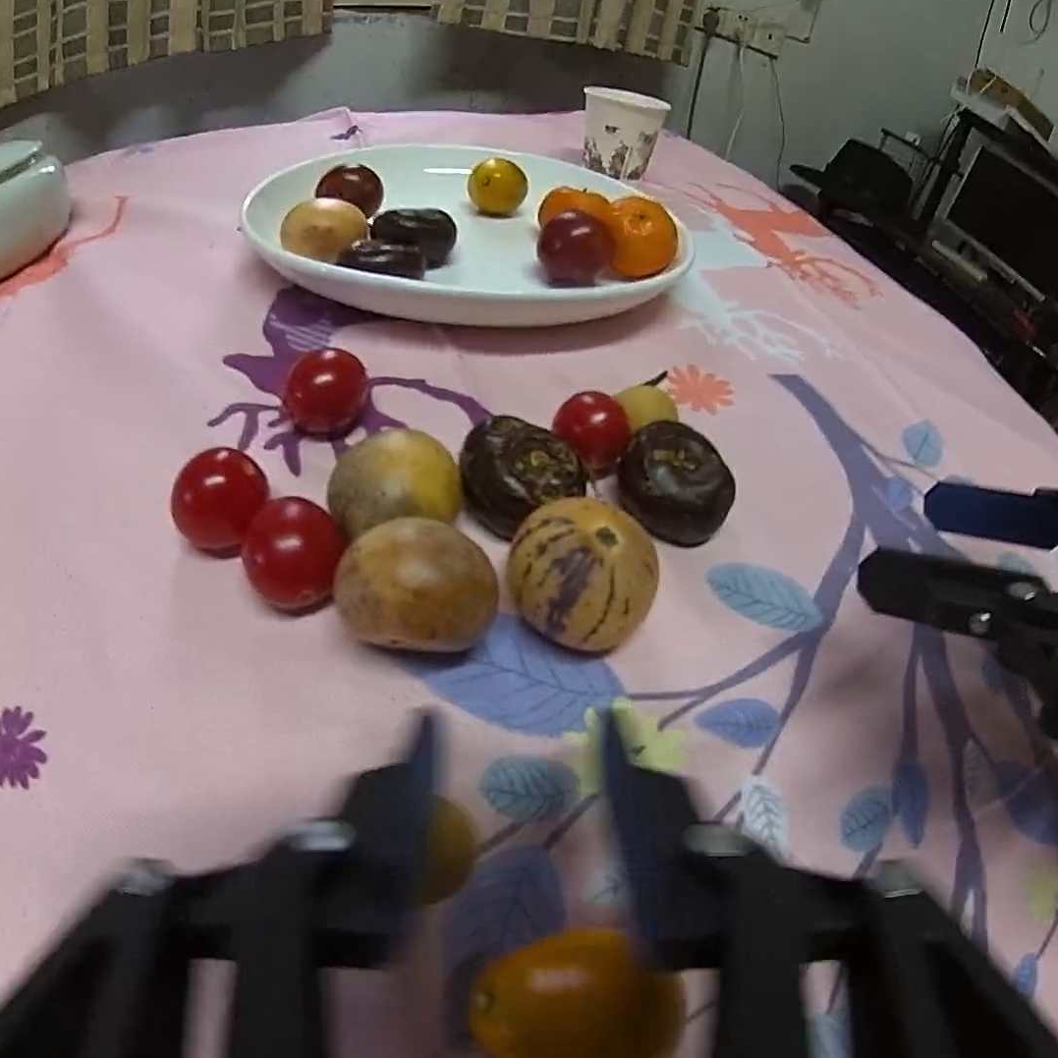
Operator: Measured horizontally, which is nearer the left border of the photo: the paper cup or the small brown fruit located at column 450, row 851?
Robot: the small brown fruit
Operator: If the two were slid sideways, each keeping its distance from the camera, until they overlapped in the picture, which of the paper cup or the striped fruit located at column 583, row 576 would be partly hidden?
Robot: the paper cup
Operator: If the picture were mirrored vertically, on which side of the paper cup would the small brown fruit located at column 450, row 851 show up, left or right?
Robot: left
